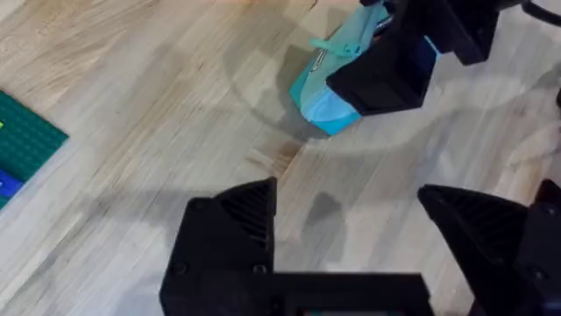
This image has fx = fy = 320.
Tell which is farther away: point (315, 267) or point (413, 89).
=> point (315, 267)
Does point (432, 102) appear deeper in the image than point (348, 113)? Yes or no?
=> yes
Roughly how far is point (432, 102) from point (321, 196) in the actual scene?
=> roughly 20.9 centimetres
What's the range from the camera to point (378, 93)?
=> roughly 21.9 centimetres
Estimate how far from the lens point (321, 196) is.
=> roughly 36.6 centimetres
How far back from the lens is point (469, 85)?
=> roughly 45.3 centimetres
